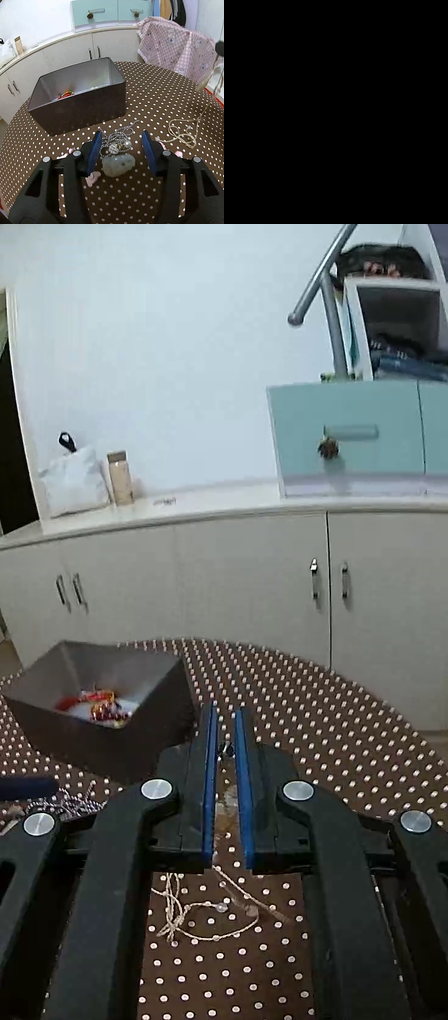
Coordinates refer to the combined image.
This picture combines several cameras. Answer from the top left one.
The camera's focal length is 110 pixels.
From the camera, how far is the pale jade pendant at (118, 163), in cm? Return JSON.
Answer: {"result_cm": 12.0}
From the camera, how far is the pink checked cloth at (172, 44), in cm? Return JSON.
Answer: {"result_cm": 52.1}
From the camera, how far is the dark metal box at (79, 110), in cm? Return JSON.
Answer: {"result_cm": 13.5}
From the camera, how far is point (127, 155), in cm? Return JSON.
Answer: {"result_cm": 12.6}
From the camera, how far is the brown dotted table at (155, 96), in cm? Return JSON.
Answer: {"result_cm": 19.7}
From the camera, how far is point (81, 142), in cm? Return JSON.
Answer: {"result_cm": 15.0}
